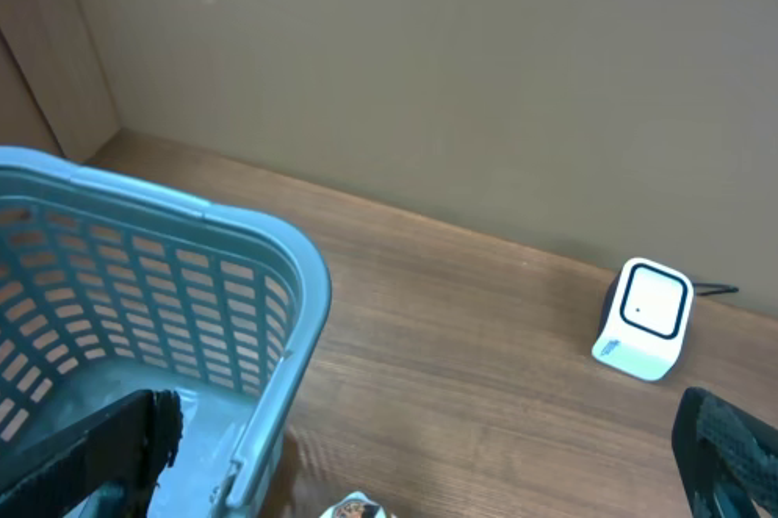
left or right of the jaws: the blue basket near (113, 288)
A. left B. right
A.
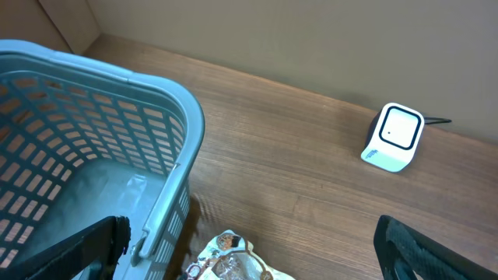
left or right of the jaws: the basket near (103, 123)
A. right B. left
B.
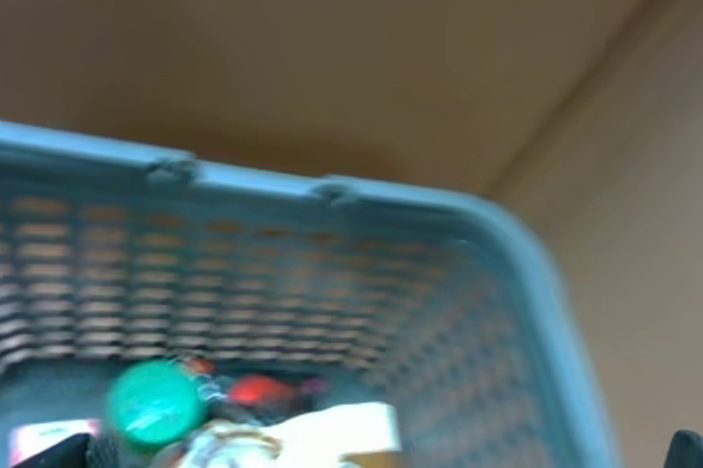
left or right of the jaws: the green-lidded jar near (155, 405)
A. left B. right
A.
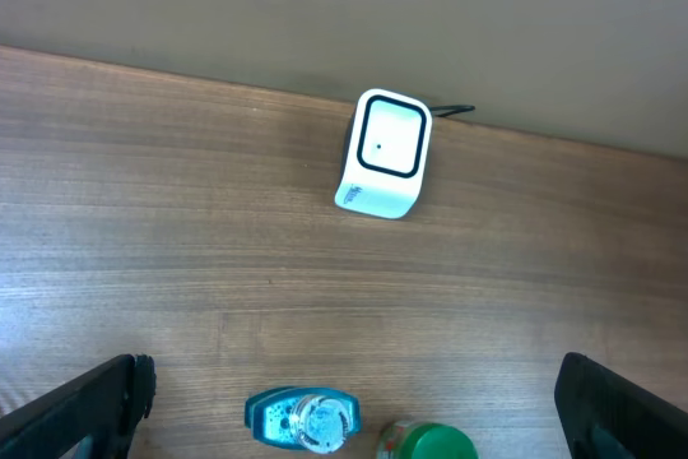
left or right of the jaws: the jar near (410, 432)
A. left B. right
B.
